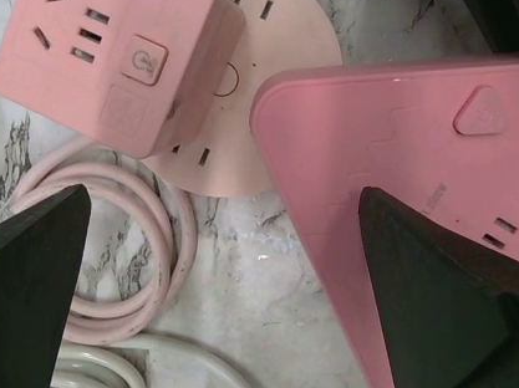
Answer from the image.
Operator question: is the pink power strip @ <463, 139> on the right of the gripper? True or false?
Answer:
True
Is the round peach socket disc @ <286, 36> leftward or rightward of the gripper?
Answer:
Confirmed: right.
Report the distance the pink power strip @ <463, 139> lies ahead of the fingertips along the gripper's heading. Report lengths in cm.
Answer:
Around 1.2 cm forward.
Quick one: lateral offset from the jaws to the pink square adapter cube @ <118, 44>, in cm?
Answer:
Looks like 3.2 cm to the left.
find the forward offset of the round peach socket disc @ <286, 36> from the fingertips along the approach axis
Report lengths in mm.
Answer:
76 mm ahead.
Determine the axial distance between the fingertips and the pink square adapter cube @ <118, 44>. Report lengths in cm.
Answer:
About 3.6 cm, forward only.
